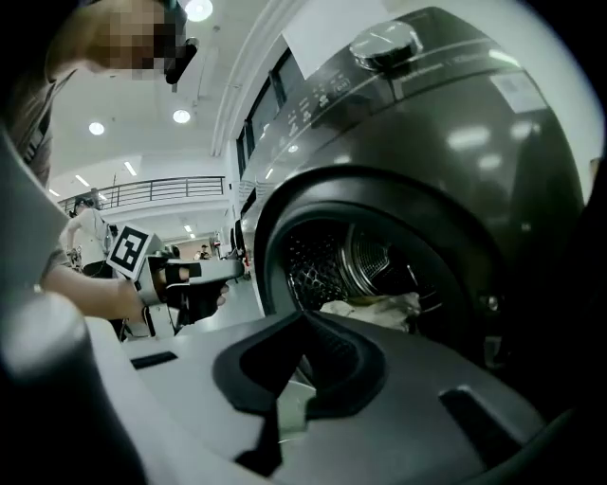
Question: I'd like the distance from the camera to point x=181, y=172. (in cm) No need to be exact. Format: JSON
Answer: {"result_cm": 386}

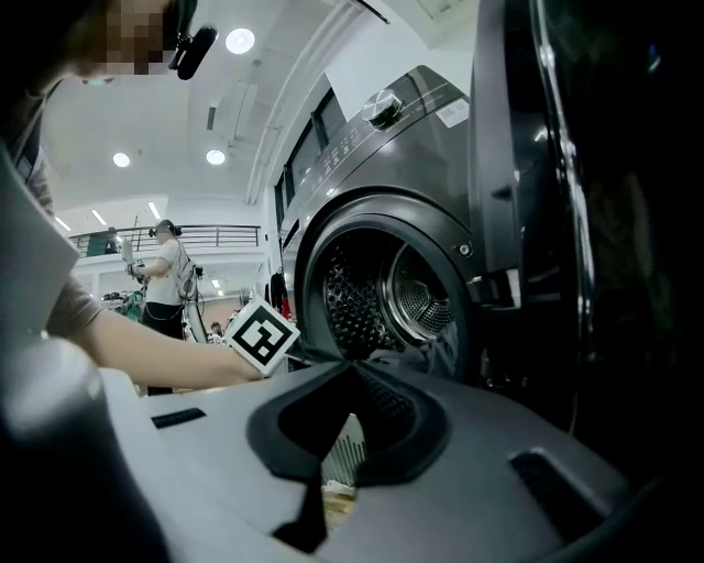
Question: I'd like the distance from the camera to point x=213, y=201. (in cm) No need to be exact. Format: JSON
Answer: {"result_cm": 429}

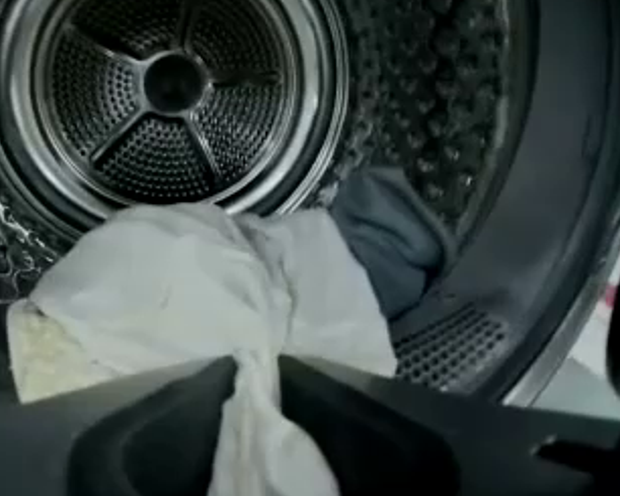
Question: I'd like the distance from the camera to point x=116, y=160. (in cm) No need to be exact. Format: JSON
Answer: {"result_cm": 41}

